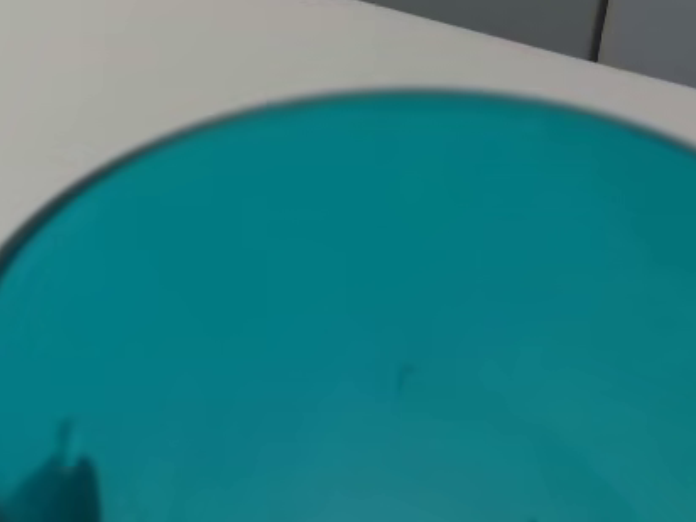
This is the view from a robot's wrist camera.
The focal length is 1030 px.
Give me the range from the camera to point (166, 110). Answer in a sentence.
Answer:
Point (166, 110) sits about 29.7 cm away.
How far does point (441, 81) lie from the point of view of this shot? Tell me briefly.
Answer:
30.9 cm from the camera.
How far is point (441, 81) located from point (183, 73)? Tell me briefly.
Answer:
Best guess: 7.8 cm.
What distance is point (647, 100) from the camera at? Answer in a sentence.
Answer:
It's about 30.5 cm away.
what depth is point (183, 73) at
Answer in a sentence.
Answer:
The camera is 31.1 cm from point (183, 73).
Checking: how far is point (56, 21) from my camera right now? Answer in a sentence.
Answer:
It's roughly 32.8 cm from the lens.
